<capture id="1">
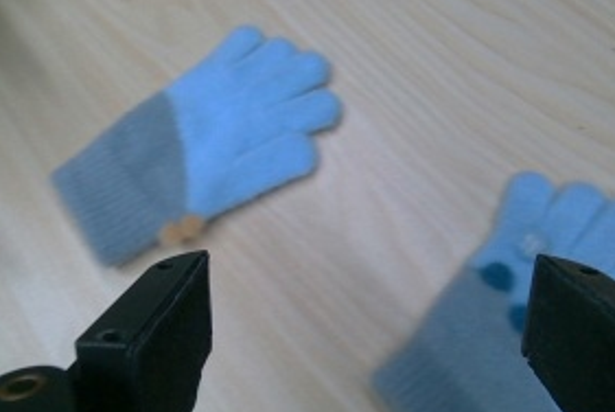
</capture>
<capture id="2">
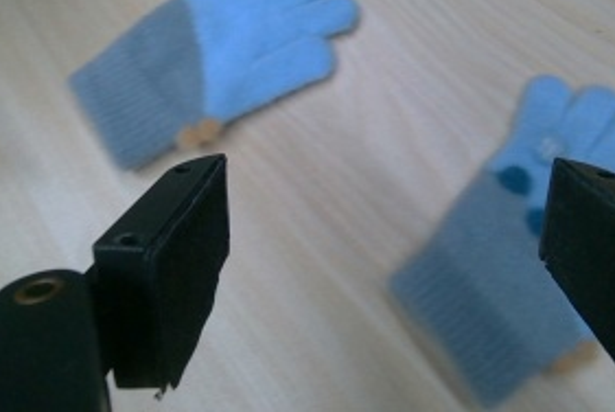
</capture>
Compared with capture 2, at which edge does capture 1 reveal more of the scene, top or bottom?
top

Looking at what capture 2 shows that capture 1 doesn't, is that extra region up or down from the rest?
down

